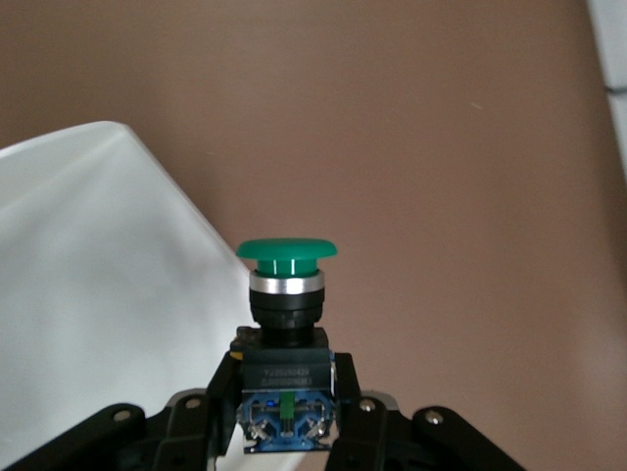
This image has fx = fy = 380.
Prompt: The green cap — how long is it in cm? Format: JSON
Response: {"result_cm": 3.1}

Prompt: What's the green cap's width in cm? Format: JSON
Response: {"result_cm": 1.4}

